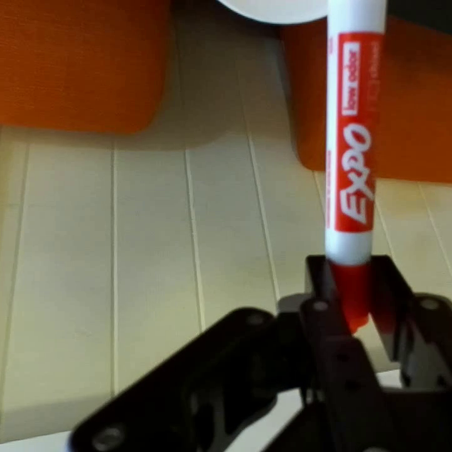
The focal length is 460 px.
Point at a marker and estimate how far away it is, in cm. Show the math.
Location: (344, 247)
Edges: (326, 163), (374, 166)
Span in the image = √((374 - 326)² + (166 - 163)²) = 48 px
True span ≈ 1.5 cm
Depth = focal length · true span / span in the image = 460 · 1.5 / 48 = 14.4 cm
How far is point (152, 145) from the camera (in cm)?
52.8
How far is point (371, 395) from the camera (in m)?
0.086
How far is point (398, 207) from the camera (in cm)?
61.0
